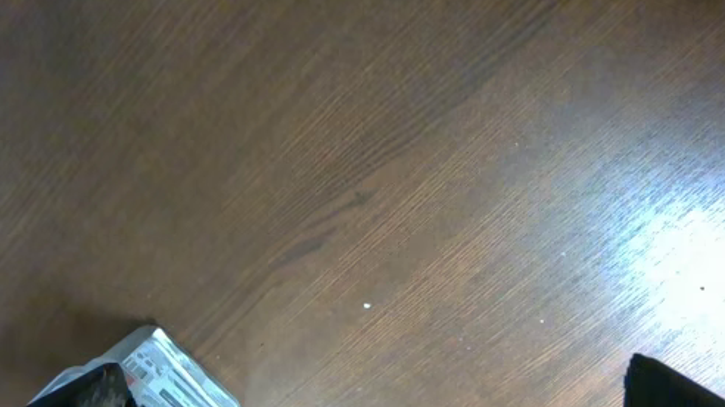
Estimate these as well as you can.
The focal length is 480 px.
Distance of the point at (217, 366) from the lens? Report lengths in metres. Looks like 0.387 metres.
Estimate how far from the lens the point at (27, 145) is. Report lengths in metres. I'd say 0.361 metres.
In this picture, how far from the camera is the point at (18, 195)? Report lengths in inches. Estimated at 14.6 inches.
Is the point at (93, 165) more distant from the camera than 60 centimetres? no
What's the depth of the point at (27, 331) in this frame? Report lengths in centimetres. Roughly 39.3 centimetres from the viewpoint.
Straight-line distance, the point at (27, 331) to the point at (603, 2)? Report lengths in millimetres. Around 507 millimetres.
